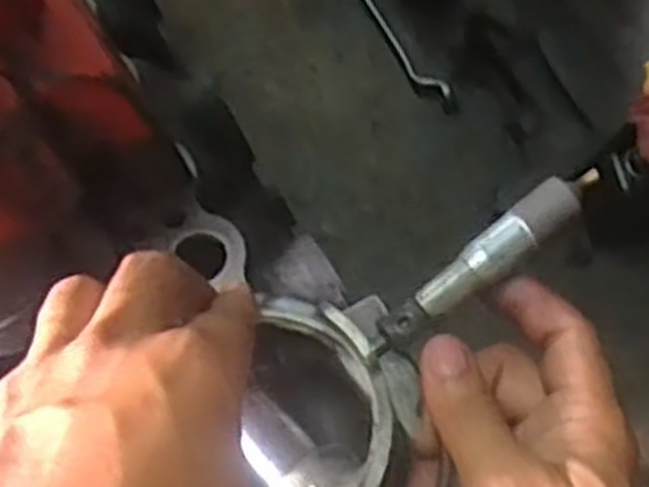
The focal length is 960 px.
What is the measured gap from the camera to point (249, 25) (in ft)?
2.842

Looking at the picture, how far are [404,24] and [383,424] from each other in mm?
577

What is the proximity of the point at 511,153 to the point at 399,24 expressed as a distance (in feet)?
0.553

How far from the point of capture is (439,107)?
80.9 cm

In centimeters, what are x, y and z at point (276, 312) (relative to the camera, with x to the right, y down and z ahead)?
(-1.7, 2.4, 34.2)

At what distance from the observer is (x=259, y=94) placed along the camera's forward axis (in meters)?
0.828

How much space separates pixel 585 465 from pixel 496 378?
2.24 inches

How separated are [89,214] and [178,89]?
3.32 inches

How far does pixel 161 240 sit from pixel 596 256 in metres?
0.404

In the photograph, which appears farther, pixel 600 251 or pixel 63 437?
pixel 600 251

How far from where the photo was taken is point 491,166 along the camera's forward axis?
754 millimetres

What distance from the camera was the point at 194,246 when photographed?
449 mm

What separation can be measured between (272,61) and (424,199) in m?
0.185

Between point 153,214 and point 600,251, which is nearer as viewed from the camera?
point 153,214

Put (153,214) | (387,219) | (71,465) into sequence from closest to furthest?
(71,465), (153,214), (387,219)

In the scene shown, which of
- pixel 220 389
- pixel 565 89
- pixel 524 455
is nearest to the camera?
pixel 220 389

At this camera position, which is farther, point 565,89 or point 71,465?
point 565,89

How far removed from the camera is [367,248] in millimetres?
769

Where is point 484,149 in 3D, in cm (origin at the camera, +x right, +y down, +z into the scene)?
(12.8, -7.4, 76.8)

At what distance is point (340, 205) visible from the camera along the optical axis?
79.2 centimetres

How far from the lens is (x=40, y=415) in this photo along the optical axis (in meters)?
0.242

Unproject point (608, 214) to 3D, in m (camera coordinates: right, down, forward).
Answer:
(0.224, -0.023, 0.747)

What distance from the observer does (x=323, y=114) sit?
82.0cm
